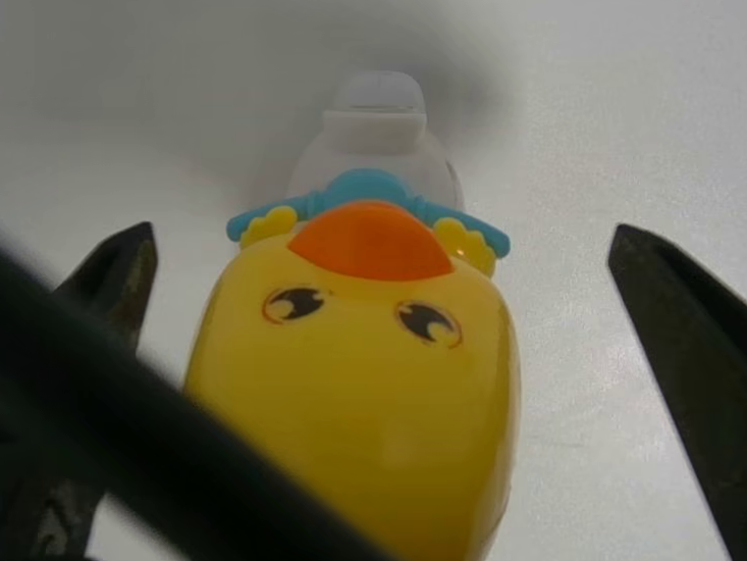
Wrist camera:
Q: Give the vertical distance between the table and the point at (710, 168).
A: It's 0.0 inches up.
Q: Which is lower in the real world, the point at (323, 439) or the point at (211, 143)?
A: The point at (211, 143) is lower.
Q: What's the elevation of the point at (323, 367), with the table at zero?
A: It's 4.4 inches up.
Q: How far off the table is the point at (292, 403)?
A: Its height is 4.5 inches.
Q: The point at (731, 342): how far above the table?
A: It's 3.6 inches up.
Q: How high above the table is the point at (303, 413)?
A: It's 4.5 inches up.
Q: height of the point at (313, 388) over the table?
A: It's 4.5 inches up.
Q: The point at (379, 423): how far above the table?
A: It's 4.6 inches up.
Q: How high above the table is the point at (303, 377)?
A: Its height is 4.4 inches.
